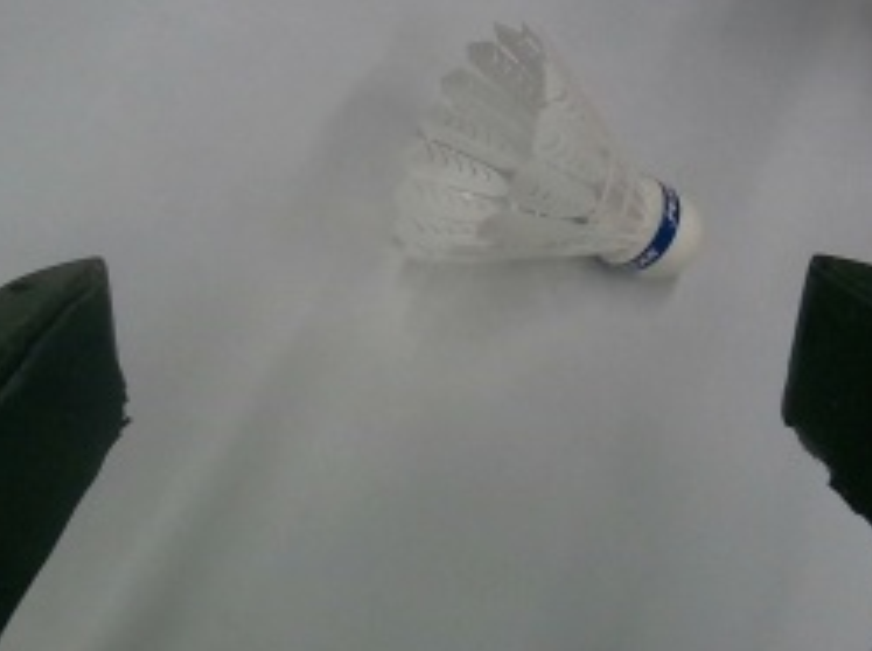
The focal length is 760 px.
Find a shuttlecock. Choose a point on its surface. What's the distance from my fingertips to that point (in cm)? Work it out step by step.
Where the fingertips would meet: at (440, 295), depth ≈ 11.4 cm
Shuttlecock: at (544, 169), depth ≈ 16.7 cm
Forward = object depth - fingertip depth = 16.7 - 11.4 = 5.3 cm
Right of the fingertips ≈ 2.7 cm
Down from the fingertips ≈ -2.4 cm
Total distance = √(forward² + right² + down²) = √(5.3² + 2.7² + (-2.4)²) = 6.4 cm
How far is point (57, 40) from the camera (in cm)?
20.7
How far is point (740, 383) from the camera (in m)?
0.22
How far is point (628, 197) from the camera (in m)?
0.19
